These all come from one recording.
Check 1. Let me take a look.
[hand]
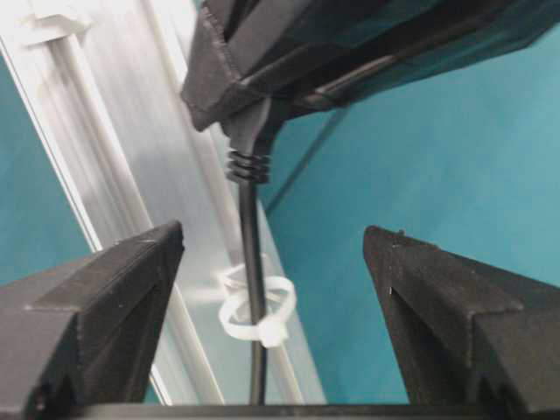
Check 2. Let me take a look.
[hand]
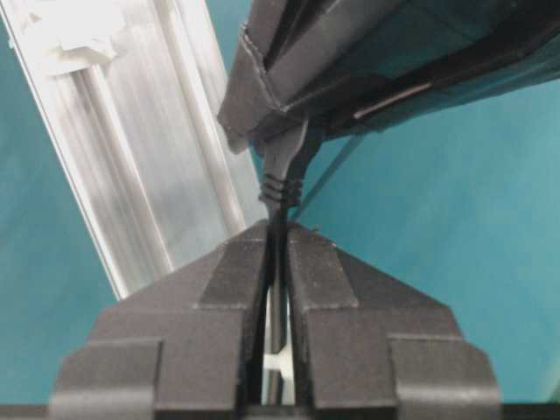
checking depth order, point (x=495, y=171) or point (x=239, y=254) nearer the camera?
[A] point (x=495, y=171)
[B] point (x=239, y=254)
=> [B] point (x=239, y=254)
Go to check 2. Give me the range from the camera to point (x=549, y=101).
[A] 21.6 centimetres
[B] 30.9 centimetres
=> [B] 30.9 centimetres
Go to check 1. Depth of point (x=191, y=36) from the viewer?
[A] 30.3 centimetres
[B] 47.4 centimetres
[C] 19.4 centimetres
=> [C] 19.4 centimetres
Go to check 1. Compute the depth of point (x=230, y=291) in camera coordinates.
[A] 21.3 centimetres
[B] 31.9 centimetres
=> [A] 21.3 centimetres
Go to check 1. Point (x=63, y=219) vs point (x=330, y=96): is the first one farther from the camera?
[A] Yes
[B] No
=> [A] Yes
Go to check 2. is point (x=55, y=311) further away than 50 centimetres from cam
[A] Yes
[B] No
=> [B] No
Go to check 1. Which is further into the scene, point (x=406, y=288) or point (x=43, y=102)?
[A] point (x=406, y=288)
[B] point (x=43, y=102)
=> [B] point (x=43, y=102)
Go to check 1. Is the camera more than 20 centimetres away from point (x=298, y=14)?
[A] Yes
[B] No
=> [B] No
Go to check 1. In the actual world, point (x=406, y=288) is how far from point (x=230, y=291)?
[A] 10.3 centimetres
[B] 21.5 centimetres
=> [A] 10.3 centimetres
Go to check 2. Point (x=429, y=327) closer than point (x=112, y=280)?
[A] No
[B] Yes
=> [B] Yes
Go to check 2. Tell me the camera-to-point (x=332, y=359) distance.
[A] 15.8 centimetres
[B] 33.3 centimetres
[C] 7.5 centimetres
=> [C] 7.5 centimetres
